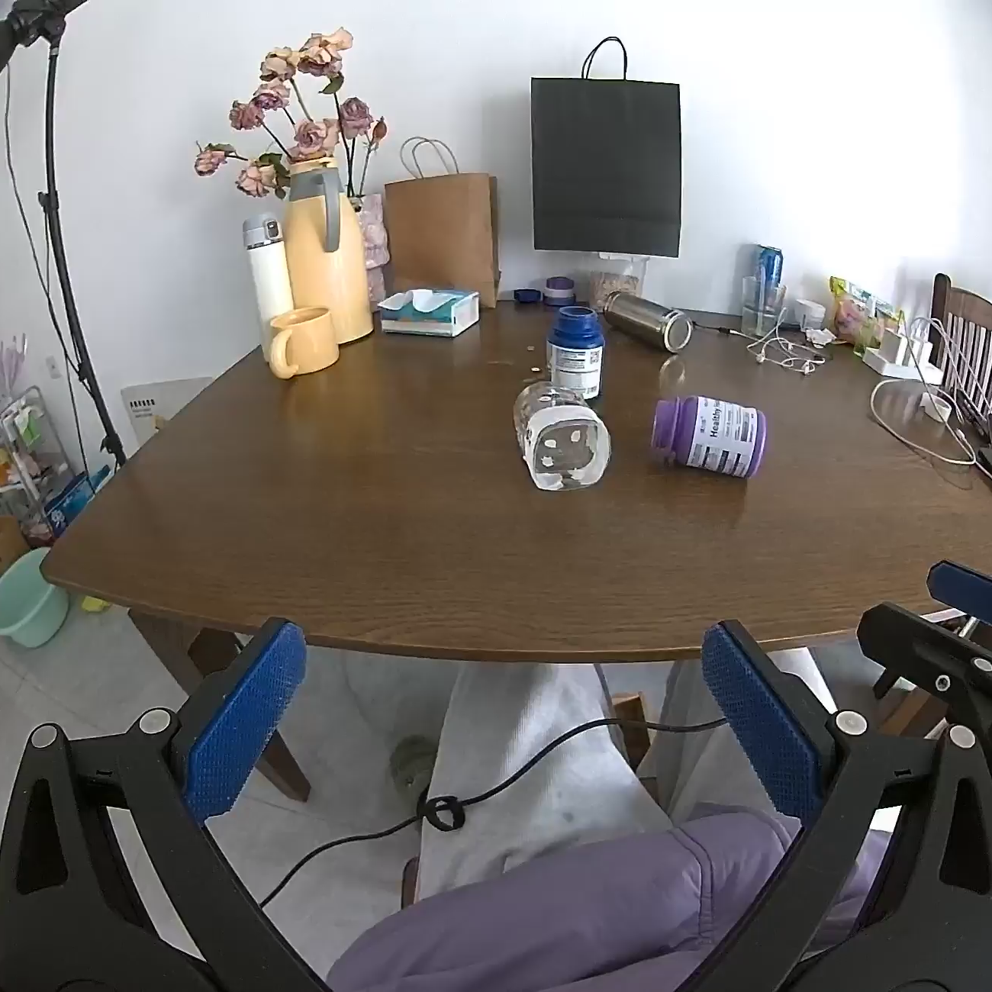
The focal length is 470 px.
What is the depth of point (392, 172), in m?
0.753
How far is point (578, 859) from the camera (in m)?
0.203
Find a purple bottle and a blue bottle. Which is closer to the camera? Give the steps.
Purple bottle: at (697, 432), depth ≈ 36.7 cm
Blue bottle: at (574, 339), depth ≈ 46.8 cm
Compare the depths: 36.7 < 46.8
Closer: purple bottle
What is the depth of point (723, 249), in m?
0.796
